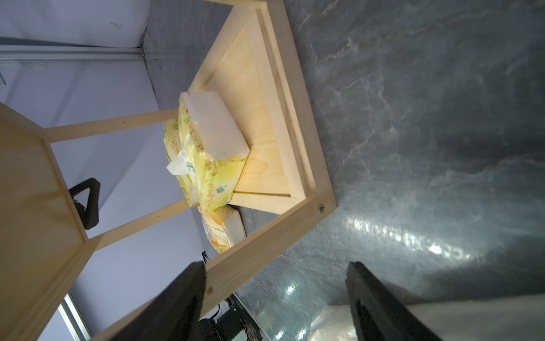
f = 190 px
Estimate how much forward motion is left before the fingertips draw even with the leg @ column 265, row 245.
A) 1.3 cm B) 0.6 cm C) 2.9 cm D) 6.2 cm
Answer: C)
